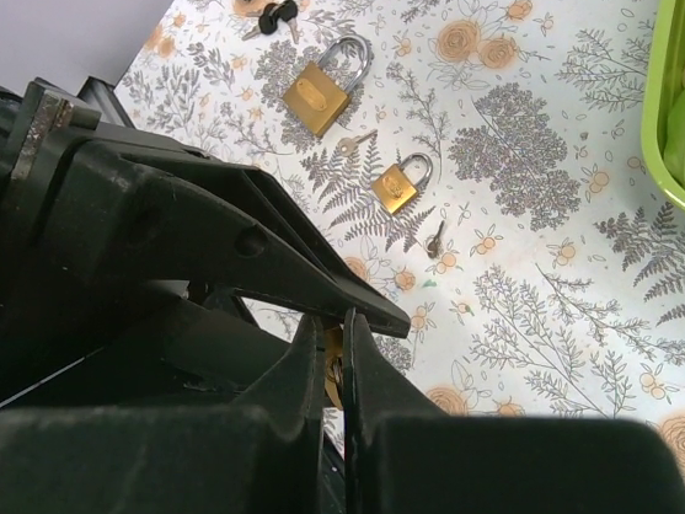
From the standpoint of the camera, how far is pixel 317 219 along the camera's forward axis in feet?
1.605

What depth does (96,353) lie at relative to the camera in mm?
120

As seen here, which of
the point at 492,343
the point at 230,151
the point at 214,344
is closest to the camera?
the point at 214,344

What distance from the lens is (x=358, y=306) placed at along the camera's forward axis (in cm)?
15.4

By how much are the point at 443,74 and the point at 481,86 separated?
0.039 meters

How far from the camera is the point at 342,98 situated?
47.4 centimetres

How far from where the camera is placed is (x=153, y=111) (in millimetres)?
638

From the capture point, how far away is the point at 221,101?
1.888 feet

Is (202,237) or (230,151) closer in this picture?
(202,237)

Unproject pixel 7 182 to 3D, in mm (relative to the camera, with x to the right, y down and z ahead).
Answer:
(-63, -14, 90)

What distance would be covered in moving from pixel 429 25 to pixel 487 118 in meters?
0.113

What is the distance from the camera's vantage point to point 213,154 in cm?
57.3

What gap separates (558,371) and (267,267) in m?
0.312

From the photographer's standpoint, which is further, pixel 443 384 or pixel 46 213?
pixel 443 384

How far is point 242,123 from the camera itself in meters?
0.555

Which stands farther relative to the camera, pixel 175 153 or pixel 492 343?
pixel 492 343

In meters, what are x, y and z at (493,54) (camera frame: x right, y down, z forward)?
(0.131, -0.175, 0.417)

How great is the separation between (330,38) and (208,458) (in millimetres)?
532

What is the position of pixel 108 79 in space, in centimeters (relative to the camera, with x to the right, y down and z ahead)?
(-35.3, -26.8, 72.6)

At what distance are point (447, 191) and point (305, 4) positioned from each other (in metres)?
0.275

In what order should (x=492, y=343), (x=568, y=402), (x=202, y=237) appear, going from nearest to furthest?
(x=202, y=237) → (x=568, y=402) → (x=492, y=343)

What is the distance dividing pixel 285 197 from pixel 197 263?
7.1cm

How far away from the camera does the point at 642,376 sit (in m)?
0.337
